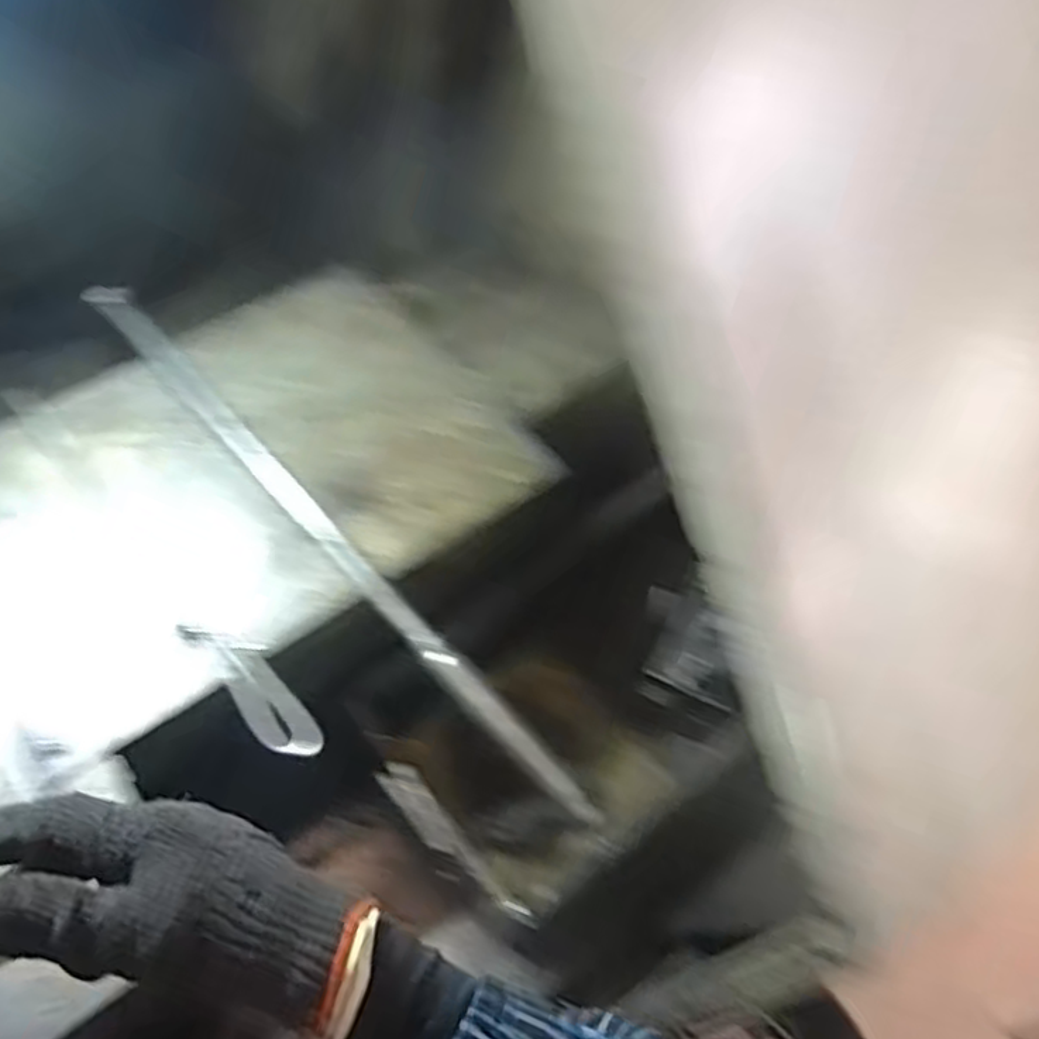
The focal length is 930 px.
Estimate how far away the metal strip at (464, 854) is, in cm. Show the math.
Endpoints: (384, 764), (517, 926)
Actual size: about 15.1 cm
Size in the image = sqrt((517 - 384)^2 + (926 - 764)^2) = 210 px
Distance = focal length * actual size / size in the image = 930 * 15.1 / 210 = 66.9 cm
